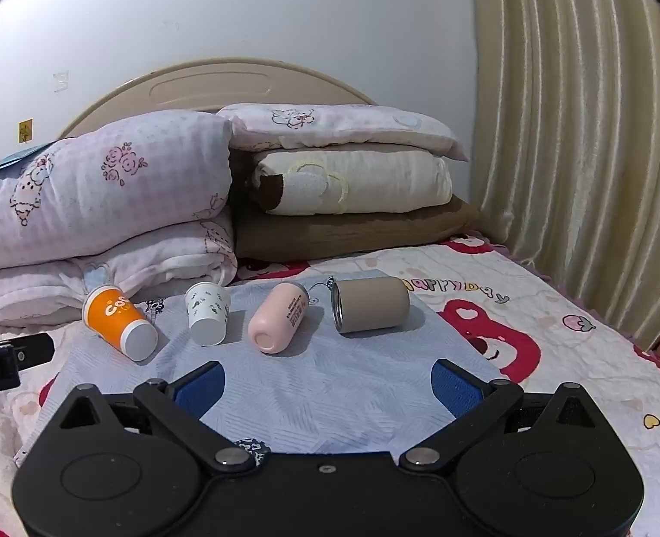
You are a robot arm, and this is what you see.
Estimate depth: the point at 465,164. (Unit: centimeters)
Estimated at 129.1 cm.

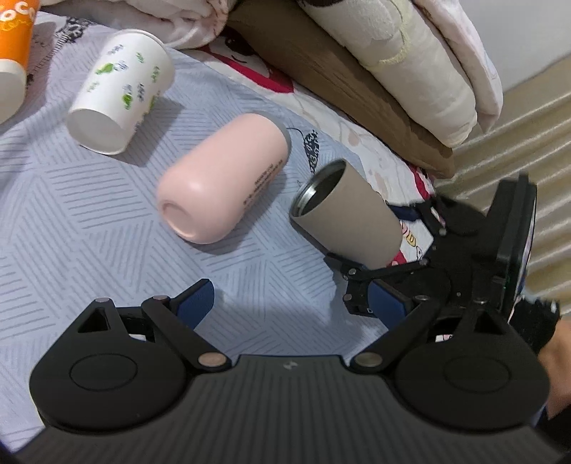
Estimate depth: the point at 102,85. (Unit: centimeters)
Estimated at 11.9 cm.

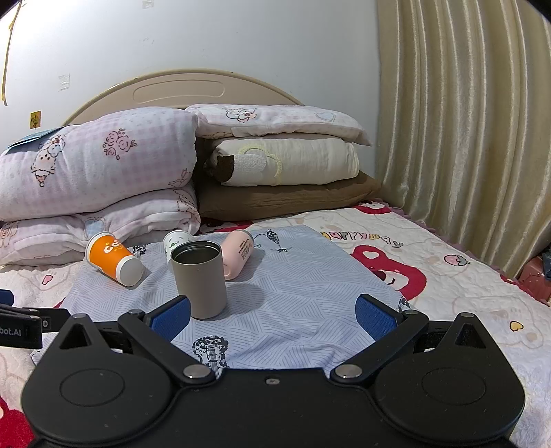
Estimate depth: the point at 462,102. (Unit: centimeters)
Estimated at 71.4 cm.

